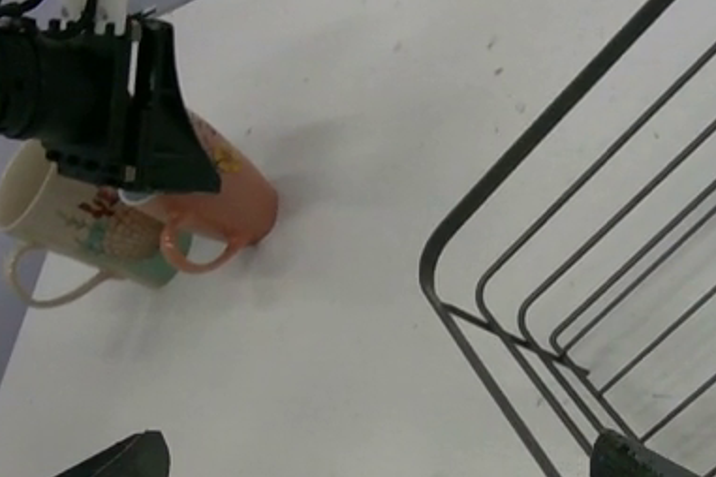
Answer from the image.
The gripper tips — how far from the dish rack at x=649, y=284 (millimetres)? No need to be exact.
265 millimeters

